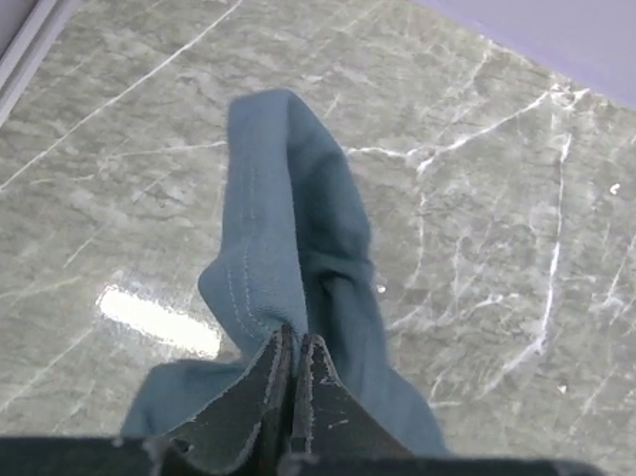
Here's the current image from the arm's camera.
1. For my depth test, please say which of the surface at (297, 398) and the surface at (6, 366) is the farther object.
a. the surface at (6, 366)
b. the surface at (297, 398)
a.
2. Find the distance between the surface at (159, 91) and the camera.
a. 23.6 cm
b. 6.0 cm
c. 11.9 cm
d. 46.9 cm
d.
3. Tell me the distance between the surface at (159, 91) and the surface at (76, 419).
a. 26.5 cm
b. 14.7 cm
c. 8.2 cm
a.
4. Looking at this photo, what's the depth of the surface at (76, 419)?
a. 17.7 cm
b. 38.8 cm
b.
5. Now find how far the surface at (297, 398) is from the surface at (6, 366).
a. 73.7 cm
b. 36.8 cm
b.
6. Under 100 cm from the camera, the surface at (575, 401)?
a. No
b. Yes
b.
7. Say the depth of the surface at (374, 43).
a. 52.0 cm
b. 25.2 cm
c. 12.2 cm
a.
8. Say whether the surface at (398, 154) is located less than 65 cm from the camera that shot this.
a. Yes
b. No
a.
